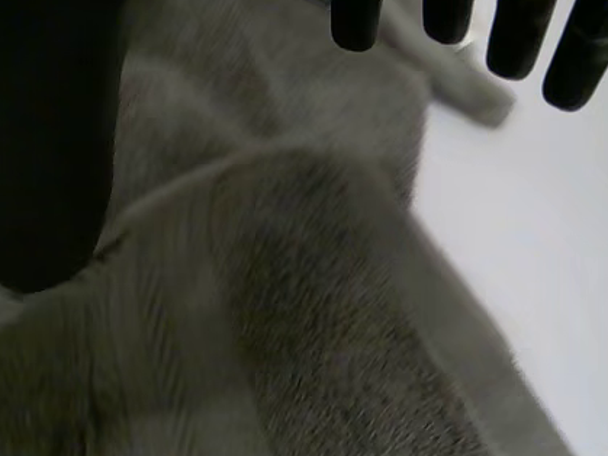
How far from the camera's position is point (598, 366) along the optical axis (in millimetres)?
306

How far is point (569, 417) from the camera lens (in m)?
0.27

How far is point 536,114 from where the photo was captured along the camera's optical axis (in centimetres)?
42.6

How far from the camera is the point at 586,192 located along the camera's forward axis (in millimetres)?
403

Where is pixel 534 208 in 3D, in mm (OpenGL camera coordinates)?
(147, 13, -354)

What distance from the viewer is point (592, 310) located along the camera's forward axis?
330 mm

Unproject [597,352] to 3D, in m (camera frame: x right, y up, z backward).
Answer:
(0.166, -0.070, -0.311)

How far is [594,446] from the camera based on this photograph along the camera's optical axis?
0.27 m

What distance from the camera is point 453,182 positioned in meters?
0.32

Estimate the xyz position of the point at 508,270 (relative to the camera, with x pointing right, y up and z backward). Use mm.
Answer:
(112, -23, -307)

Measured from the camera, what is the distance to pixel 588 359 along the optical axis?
30.4cm

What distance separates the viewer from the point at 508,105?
0.40 meters
